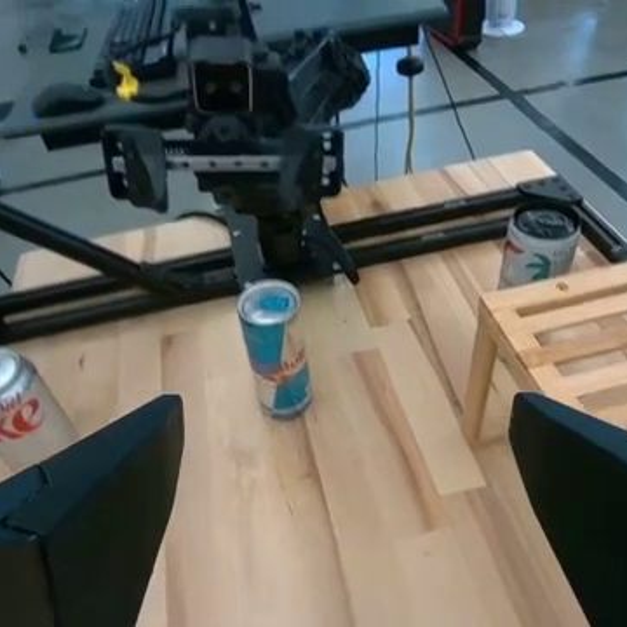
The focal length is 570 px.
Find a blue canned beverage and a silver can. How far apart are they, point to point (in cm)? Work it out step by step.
Blue canned beverage: at (272, 296), depth ≈ 46.9 cm
Silver can: at (9, 406), depth ≈ 45.7 cm
Difference in the image plane ≈ 23.1 cm
Depth difference = 46.9 - 45.7 = 1.2 cm
Total distance = sqrt(difference in the image plane^2 + depth difference^2) = sqrt(23.1^2 + 1.2^2) = 23.1 cm
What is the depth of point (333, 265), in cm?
66.5
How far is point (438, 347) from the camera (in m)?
0.587
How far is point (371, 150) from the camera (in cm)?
258.6
